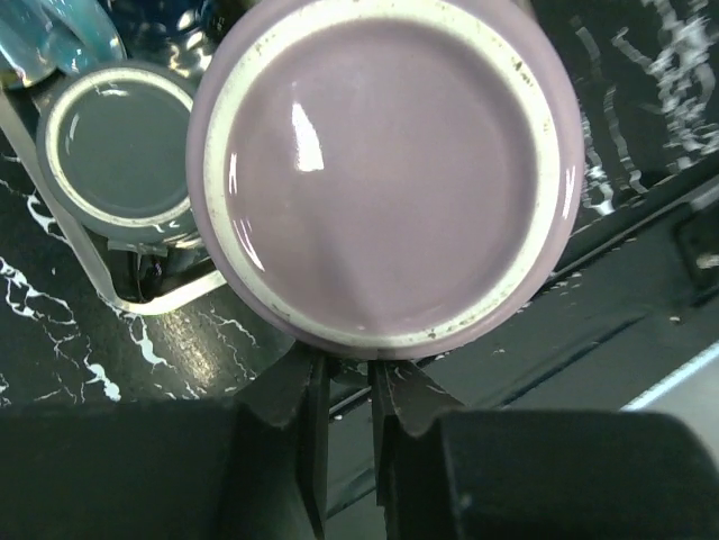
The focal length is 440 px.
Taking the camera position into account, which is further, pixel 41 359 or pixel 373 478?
pixel 373 478

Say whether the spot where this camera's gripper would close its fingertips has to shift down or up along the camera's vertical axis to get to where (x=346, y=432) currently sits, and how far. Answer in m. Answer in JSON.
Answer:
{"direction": "down", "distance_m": 0.093}

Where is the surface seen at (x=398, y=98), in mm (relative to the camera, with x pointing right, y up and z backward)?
(7, 33, -82)

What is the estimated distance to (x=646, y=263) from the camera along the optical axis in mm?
352

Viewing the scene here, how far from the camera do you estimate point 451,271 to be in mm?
91

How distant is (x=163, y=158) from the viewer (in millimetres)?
197

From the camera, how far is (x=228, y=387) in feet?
0.967

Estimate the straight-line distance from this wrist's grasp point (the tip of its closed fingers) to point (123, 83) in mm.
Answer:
153

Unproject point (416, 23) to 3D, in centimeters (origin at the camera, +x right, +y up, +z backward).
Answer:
(1.0, 4.4, -7.6)

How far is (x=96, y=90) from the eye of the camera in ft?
0.625

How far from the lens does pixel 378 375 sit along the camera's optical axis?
0.328 ft

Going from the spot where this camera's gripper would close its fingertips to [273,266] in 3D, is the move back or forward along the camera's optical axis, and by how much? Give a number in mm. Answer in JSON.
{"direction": "back", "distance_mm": 55}

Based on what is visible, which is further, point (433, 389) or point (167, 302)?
point (167, 302)

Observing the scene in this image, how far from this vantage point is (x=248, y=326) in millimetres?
296

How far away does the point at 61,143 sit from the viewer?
0.190 m

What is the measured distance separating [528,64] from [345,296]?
0.184 ft

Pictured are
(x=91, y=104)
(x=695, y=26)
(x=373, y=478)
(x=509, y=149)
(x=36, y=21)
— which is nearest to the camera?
(x=509, y=149)

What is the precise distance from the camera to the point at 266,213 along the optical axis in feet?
0.298

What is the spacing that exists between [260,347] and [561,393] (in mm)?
233

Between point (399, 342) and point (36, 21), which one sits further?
point (36, 21)

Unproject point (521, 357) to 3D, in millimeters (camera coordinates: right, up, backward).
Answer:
(123, -63, -334)

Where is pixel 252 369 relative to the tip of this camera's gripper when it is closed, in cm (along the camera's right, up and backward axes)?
(-7.2, -4.6, -14.8)

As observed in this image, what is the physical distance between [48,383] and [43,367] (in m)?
0.011

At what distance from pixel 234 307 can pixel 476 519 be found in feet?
0.891

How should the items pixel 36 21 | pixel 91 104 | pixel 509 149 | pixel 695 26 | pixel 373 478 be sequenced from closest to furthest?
pixel 509 149, pixel 91 104, pixel 36 21, pixel 373 478, pixel 695 26

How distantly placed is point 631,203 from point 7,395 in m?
0.465

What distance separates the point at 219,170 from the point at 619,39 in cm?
38.0
